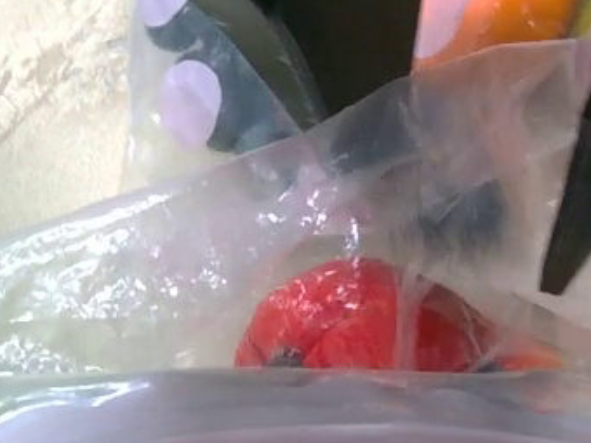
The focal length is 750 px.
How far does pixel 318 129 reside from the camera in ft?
0.470

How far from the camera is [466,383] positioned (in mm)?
116

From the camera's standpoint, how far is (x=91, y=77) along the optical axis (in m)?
0.309

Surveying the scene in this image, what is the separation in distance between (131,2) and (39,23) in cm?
3.9

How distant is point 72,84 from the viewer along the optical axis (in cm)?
30.9

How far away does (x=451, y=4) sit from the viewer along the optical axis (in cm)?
21.0

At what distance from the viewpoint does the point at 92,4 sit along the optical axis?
1.081 ft

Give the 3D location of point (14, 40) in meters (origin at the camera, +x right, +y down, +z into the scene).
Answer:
(-0.110, -0.072, 0.329)

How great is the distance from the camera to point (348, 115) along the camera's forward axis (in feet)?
0.466

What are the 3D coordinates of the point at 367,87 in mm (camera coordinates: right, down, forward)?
(14, -26, 146)

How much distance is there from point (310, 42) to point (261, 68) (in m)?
0.014

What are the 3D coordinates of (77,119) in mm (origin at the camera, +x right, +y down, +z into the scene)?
(-79, -38, 299)

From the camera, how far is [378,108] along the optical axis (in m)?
0.147

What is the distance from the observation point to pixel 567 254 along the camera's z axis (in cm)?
13.5

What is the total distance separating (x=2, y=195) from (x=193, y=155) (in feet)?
0.252
